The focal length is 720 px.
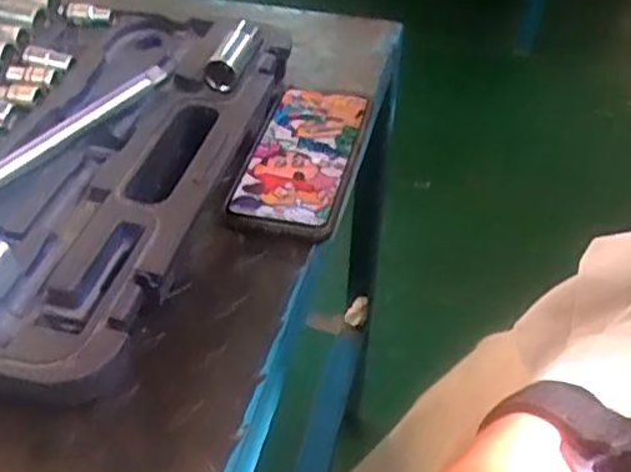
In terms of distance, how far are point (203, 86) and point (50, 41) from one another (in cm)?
14.5

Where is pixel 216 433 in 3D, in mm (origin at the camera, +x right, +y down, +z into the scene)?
(-52, 104, 377)

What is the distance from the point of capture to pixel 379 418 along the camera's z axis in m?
1.180

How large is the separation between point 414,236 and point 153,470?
4.184 ft

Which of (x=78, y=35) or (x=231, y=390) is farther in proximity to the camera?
(x=78, y=35)

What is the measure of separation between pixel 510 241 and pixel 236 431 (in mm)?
1391

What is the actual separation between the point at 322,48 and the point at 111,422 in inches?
15.19

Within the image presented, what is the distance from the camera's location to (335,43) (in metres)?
0.643

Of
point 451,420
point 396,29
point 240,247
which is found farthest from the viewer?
point 396,29

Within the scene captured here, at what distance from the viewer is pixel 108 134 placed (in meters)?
0.500

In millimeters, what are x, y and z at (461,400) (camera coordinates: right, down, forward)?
(79, 89, 385)

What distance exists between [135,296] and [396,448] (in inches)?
7.15

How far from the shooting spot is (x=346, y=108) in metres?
0.553

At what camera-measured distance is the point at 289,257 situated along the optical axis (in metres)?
0.461

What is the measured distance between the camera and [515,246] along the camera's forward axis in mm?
1673

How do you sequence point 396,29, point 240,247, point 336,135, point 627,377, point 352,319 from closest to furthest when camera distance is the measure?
point 627,377, point 240,247, point 336,135, point 396,29, point 352,319

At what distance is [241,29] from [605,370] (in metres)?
0.388

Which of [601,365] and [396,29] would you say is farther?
[396,29]

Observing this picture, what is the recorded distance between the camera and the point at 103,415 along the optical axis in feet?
1.248

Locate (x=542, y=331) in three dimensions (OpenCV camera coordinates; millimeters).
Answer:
(104, 44, 328)

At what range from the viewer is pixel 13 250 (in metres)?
0.411

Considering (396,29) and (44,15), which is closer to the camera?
(44,15)

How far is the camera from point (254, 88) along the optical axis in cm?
53.2
